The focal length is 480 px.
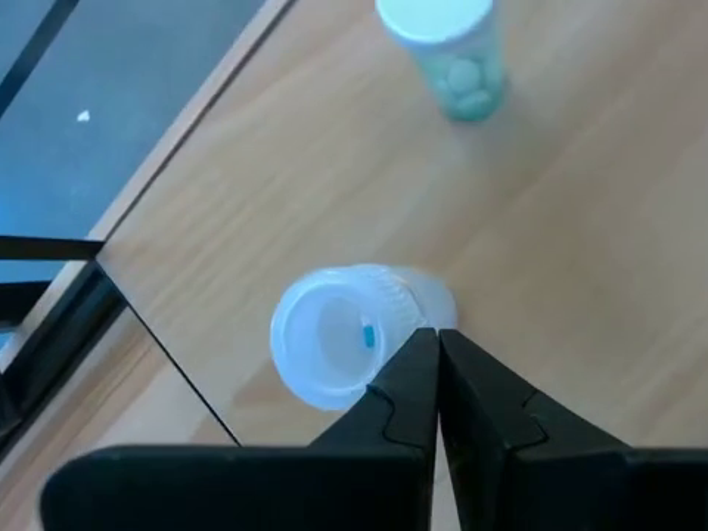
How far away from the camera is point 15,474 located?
285 mm

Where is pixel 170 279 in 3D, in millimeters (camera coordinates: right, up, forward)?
(-70, -5, 192)

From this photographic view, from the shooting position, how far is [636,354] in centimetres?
12.6

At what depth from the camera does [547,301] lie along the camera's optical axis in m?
0.140

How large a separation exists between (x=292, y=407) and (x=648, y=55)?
0.522 ft

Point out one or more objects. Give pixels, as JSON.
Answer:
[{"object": "teal bottle", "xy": [453, 59]}, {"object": "whitish bottle", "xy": [332, 332]}]

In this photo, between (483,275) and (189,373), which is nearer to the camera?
(483,275)

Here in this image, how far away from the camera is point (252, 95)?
180mm

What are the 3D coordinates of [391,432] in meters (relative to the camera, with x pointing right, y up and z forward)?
(0.005, -0.022, 0.061)

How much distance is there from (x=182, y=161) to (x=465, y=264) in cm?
11.7

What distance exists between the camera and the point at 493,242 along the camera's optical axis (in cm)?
14.6

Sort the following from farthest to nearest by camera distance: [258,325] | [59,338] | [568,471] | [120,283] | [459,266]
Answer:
1. [59,338]
2. [120,283]
3. [258,325]
4. [459,266]
5. [568,471]

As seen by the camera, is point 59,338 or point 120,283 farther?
point 59,338

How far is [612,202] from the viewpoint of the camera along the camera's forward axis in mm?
133

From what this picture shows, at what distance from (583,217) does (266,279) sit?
0.355 ft

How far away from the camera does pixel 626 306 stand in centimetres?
13.2

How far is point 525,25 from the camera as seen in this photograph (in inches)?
5.62
